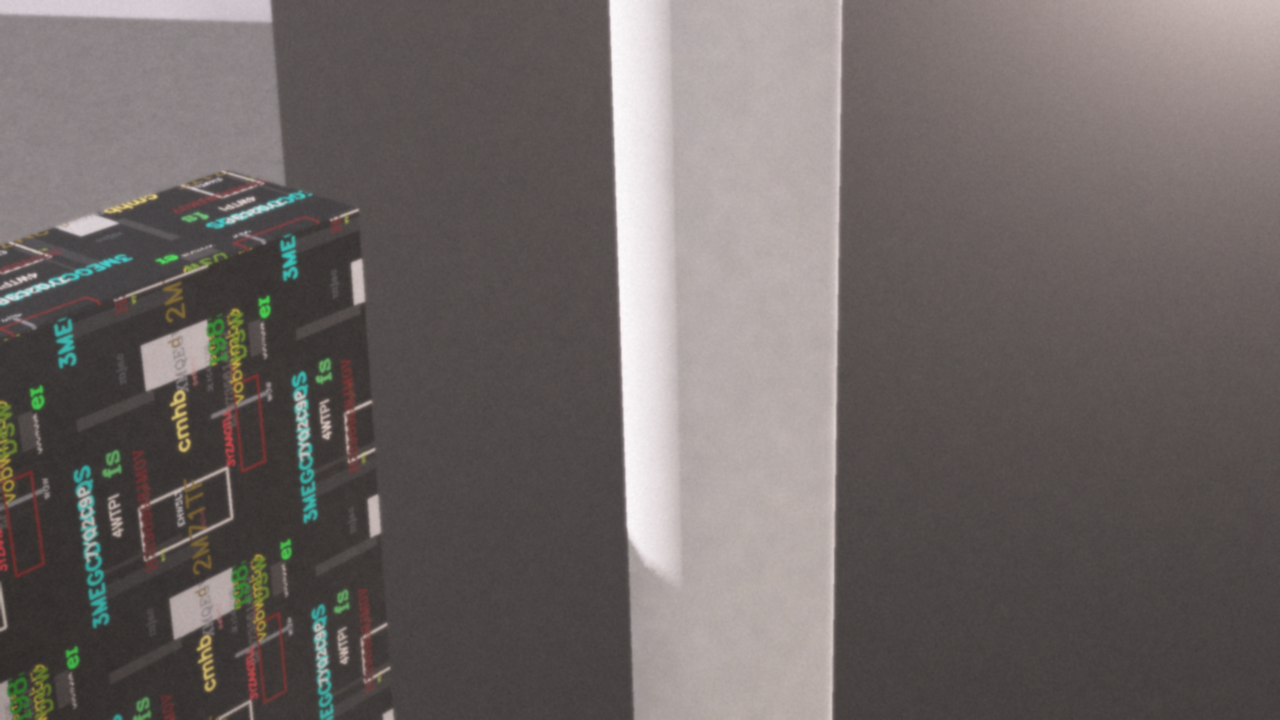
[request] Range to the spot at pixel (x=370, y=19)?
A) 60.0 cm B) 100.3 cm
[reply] B)
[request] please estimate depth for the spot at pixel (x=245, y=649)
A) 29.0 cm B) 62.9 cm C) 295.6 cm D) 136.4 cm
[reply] B)
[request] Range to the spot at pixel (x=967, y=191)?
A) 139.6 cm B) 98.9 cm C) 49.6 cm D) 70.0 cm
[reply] B)
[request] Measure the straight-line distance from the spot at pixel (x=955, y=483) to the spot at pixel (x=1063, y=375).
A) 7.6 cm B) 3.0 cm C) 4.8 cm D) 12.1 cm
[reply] A)
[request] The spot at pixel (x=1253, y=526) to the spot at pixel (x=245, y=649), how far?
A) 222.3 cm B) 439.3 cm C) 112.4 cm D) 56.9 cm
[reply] D)
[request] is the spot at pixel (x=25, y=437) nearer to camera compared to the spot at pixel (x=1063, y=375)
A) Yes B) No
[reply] A)
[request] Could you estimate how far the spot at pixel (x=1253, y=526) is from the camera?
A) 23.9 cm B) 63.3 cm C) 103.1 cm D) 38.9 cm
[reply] C)
